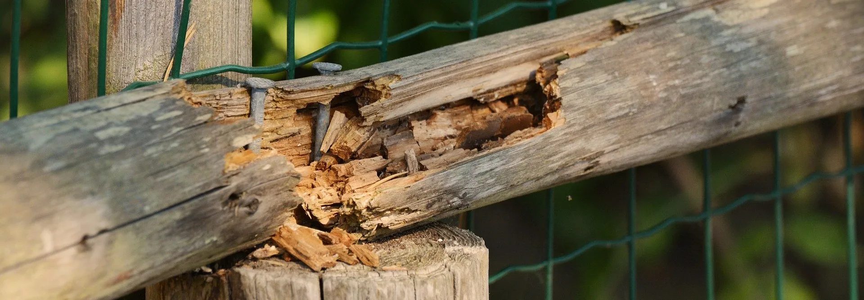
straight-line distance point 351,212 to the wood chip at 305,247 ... 3 centimeters
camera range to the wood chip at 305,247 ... 55 centimeters
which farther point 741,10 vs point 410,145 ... Point 741,10
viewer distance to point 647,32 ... 67 centimeters
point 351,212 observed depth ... 57 centimeters
